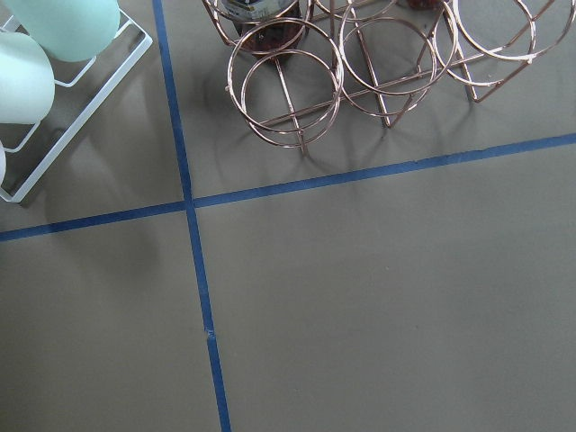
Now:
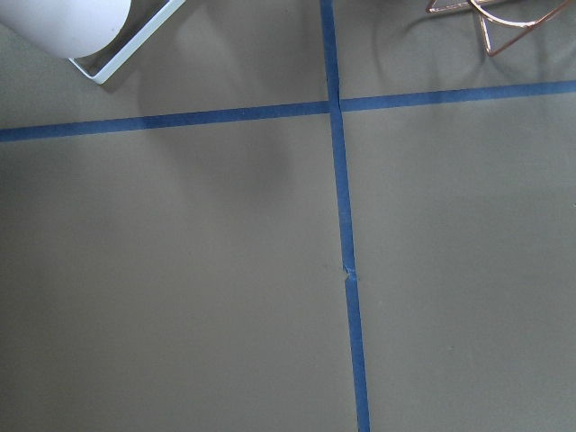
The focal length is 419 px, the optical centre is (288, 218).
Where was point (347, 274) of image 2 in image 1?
[208, 334]
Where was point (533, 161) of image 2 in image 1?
[349, 235]
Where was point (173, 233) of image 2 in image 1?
[75, 309]
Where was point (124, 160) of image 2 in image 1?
[38, 257]
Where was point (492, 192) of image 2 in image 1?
[318, 262]
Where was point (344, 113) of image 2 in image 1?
[196, 209]
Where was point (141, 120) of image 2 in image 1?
[49, 226]
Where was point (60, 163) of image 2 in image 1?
out of view
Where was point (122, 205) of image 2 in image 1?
[39, 291]
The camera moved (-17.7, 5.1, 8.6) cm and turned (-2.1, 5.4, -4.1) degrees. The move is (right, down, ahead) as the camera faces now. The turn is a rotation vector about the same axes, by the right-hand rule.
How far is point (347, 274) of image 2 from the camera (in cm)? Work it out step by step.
In image 1: (208, 334)
Lens distortion: small
Without the rotation = (208, 334) rotated by (2.1, -5.4, 4.1) degrees = (159, 313)
Parallax in x = 159 − 347 = -188 px
Pixels from centre = 159 − 288 = -129 px
Depth = (focal length × move right − pixels from centre × move ahead) ÷ parallax = (419 × (-17.7) − (-129) × 8.6) ÷ (-188) = (-7416.3 − (-1109.4)) ÷ (-188) = -6306.9 ÷ (-188) = 33.5 cm
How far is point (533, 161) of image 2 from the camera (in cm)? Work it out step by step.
In image 1: (349, 235)
Lens distortion: small
Without the rotation = (349, 235) rotated by (2.1, -5.4, 4.1) degrees = (308, 222)
Parallax in x = 308 − 533 = -225 px
Pixels from centre = 308 − 288 = 20 px
Depth = (focal length × move right − pixels from centre × move ahead) ÷ parallax = (419 × (-17.7) − 20 × 8.6) ÷ (-225) = (-7416.3 − 172) ÷ (-225) = -7588.3 ÷ (-225) = 33.7 cm
